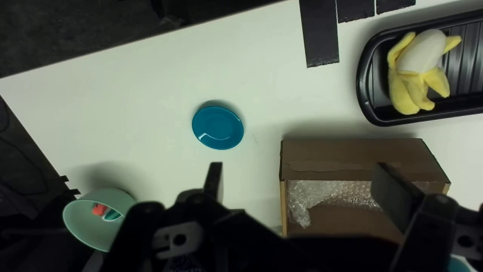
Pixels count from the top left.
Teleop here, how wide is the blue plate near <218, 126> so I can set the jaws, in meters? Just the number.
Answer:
0.10
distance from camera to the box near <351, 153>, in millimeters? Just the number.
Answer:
455
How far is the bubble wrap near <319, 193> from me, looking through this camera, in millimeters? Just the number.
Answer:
497
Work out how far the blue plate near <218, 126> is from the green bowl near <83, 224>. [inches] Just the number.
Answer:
16
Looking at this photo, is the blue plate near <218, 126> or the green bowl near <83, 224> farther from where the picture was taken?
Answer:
green bowl
